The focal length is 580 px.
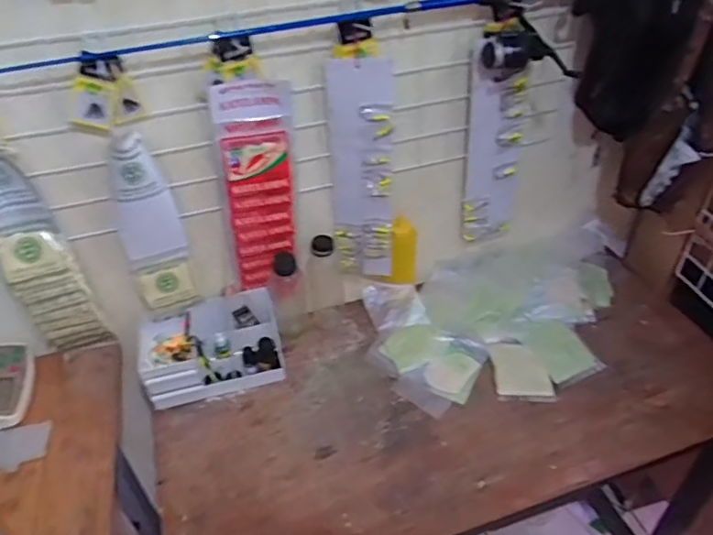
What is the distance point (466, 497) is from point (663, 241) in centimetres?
64.2

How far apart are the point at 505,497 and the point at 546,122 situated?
0.64 m

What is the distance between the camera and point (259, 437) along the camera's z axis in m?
0.93

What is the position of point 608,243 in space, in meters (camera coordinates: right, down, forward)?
(0.532, -0.051, 1.219)

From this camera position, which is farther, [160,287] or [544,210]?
[544,210]

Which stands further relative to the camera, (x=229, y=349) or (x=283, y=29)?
(x=229, y=349)

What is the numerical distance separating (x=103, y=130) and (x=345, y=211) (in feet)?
1.31

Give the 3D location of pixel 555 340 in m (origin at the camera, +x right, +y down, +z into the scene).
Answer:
(0.367, 0.134, 1.065)

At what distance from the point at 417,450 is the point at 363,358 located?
0.22 meters

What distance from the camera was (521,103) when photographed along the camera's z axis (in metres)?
0.99

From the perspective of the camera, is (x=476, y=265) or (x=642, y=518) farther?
(x=642, y=518)

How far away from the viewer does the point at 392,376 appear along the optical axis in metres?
1.03

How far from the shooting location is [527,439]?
93.3 cm

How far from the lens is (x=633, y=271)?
1.21m

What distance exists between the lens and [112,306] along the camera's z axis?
0.99 m

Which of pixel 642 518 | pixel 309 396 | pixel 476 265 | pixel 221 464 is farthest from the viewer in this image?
pixel 642 518

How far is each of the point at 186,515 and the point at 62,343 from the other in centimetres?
36.1

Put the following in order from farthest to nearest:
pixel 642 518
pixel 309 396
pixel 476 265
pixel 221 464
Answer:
pixel 642 518 → pixel 476 265 → pixel 309 396 → pixel 221 464

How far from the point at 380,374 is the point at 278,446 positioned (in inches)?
8.86

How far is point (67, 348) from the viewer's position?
3.212ft

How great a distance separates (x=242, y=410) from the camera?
0.96 m

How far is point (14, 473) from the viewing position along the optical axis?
799 millimetres

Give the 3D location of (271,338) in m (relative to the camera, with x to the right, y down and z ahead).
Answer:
(-0.148, 0.124, 1.011)
